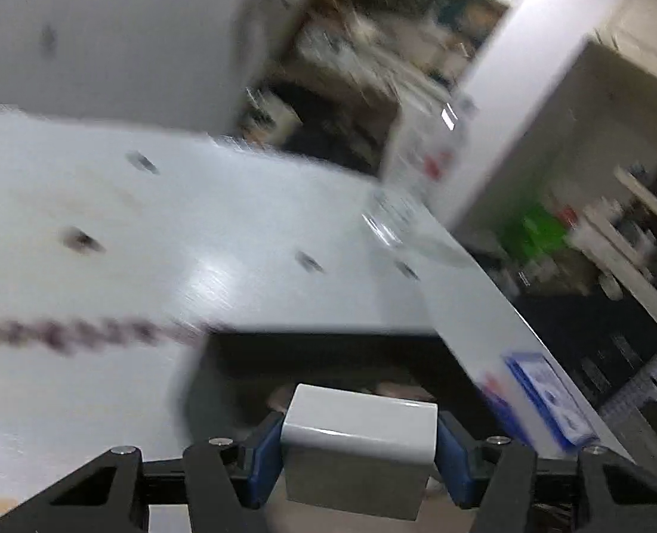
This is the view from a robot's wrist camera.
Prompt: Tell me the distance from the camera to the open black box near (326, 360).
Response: ~1.0 feet

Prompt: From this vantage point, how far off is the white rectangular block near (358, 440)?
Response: ~0.4 feet

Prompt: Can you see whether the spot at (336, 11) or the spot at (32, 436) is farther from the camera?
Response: the spot at (336, 11)

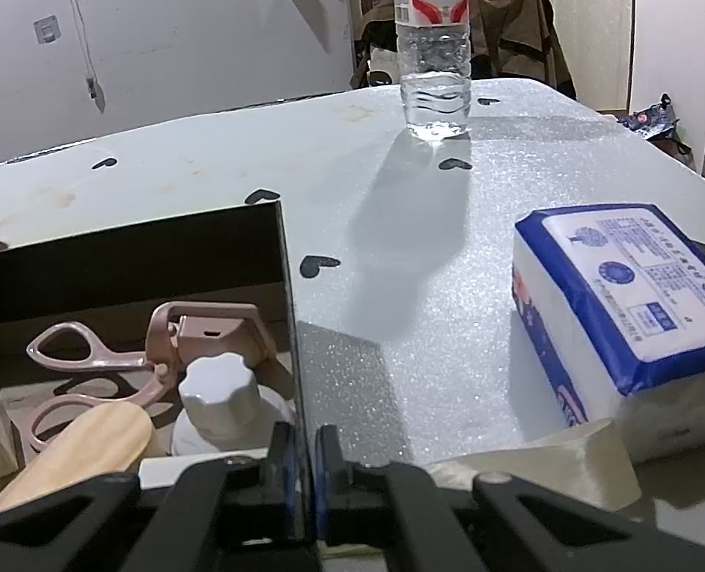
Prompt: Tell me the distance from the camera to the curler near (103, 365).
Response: ~0.8 feet

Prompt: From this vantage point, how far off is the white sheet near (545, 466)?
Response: ~0.6 feet

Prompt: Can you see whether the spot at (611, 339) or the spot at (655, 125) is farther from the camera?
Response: the spot at (655, 125)

